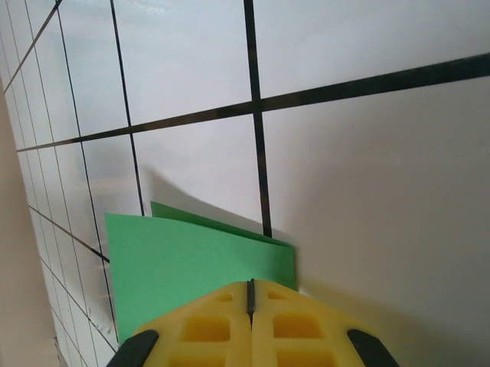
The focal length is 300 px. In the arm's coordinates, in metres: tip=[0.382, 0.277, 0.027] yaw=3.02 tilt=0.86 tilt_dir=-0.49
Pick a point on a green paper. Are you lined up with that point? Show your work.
Green paper: at (167, 261)
Spot straight below the gripper: (274, 286)
Offset right in the picture ≈ -0.058 m
Offset up in the picture ≈ -0.007 m (measured in the arm's xy plane; from this camera angle, the point appears above the landing spot)
Picture right, in the arm's axes = (cos(yaw), sin(yaw)) = (cos(3.02), sin(3.02)) = (-0.993, 0.121)
Picture up, in the arm's axes = (-sin(yaw), cos(yaw)) = (-0.121, -0.993)
Move = offset right × picture right + offset up × picture up = -0.058 × (-0.993, 0.121) + (-0.007) × (-0.121, -0.993) = (0.058, 0.000) m
Goal = tip + move = (0.382, 0.277) + (0.058, 0.000) = (0.440, 0.277) m
Distance to move = √(0.058² + 0.000²) = 0.058 m
Lined up (within 0.02 m)? 0.058 ≥ 0.02, so no
